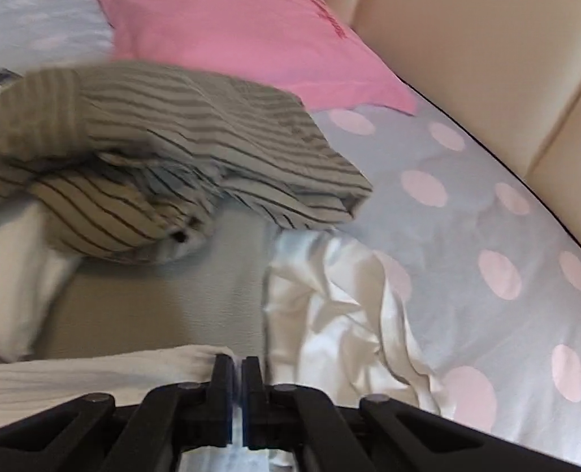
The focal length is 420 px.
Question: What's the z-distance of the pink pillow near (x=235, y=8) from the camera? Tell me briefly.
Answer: About 58 cm from the camera.

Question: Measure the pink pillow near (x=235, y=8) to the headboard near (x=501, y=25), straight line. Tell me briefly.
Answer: 43 cm

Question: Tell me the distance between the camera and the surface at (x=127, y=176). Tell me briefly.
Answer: 26 cm, roughly.

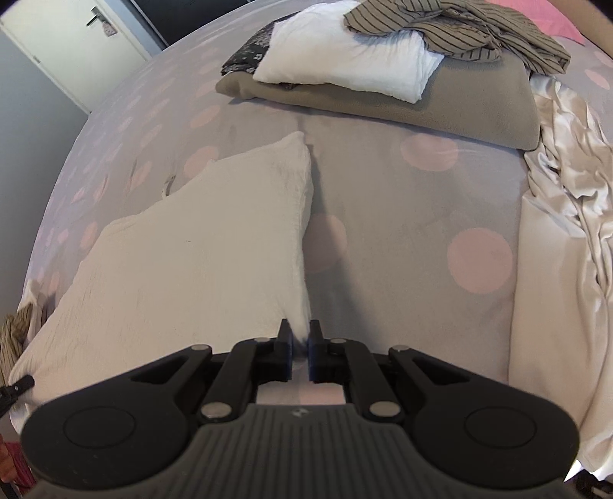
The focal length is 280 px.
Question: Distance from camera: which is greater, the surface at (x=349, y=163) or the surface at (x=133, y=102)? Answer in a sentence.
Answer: I'd go with the surface at (x=133, y=102).

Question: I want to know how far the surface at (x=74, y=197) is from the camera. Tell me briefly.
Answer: 68 cm.

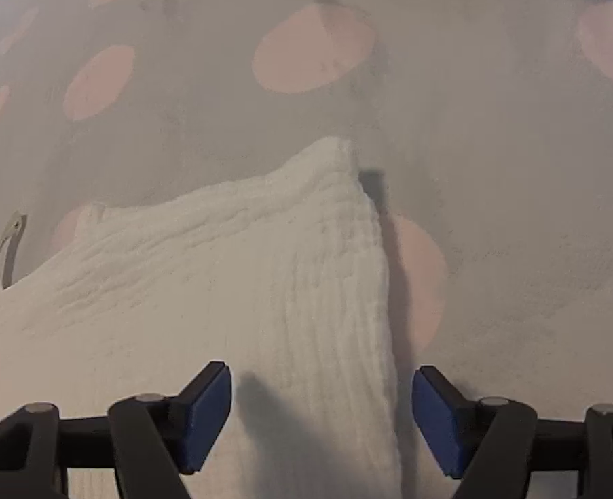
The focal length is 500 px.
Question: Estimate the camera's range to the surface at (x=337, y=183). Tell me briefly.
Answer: Close to 21 cm.

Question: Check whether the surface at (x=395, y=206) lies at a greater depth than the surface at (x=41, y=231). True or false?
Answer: False

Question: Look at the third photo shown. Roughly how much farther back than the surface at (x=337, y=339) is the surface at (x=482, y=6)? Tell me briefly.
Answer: Close to 7 cm.

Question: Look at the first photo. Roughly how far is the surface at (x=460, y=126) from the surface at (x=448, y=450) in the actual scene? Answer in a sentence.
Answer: They're about 75 cm apart.

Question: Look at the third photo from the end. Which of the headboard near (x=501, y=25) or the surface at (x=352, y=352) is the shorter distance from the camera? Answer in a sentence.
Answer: The surface at (x=352, y=352) is the nearer one.

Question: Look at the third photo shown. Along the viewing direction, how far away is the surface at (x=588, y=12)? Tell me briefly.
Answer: 21 cm from the camera.

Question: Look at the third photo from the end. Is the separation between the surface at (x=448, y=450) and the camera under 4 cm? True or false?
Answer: False

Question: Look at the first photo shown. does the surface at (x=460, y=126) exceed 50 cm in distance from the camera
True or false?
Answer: True

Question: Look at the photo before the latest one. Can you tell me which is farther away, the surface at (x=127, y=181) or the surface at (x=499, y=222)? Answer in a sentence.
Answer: The surface at (x=127, y=181), it's more distant.

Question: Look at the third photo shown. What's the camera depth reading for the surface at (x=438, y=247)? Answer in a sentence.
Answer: The surface at (x=438, y=247) sits about 20 cm away.

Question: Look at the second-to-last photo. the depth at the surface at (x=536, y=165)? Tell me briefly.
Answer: 24 cm, roughly.

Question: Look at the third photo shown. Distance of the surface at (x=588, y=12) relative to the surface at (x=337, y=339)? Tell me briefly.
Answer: Close to 20 cm.

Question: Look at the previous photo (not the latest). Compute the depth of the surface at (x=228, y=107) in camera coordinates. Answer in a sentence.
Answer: The surface at (x=228, y=107) sits about 51 cm away.

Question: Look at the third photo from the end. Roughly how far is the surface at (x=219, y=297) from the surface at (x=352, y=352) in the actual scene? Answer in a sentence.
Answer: That's roughly 12 cm.

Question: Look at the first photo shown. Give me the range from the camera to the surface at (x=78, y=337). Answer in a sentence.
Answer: I'd estimate 25 cm.

